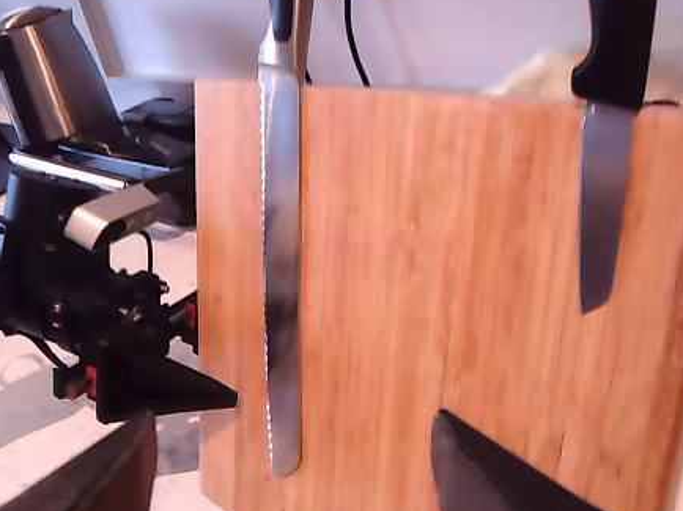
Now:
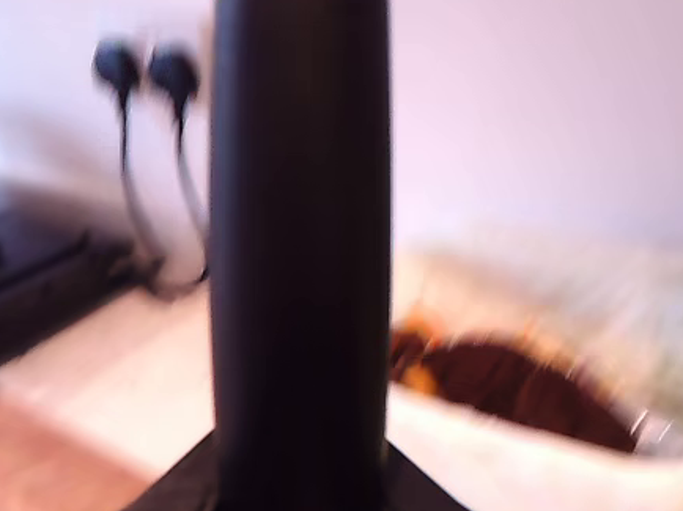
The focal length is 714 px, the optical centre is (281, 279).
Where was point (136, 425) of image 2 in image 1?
hidden
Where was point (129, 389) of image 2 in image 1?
hidden
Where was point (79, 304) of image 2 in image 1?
hidden
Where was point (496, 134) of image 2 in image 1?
out of view
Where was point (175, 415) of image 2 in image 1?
hidden
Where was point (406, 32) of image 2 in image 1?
out of view
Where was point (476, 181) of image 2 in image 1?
hidden
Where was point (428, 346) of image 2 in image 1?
hidden
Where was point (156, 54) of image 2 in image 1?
out of view
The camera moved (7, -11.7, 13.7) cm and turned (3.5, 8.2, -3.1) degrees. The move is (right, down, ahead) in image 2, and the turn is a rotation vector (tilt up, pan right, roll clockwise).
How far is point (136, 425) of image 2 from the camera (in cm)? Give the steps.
Match in image 1: hidden, so can't triangulate
Depth by eye: about 60.9 cm
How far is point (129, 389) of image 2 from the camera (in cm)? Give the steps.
Match in image 1: hidden, so can't triangulate
Depth by eye: about 65.4 cm
